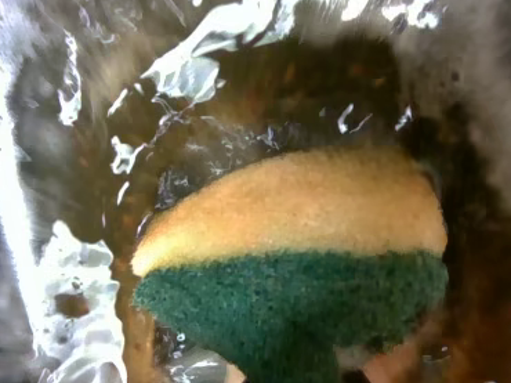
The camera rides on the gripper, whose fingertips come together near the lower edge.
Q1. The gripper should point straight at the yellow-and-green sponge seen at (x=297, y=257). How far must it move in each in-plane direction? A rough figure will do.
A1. Go 0 cm to the left and 3 cm up.

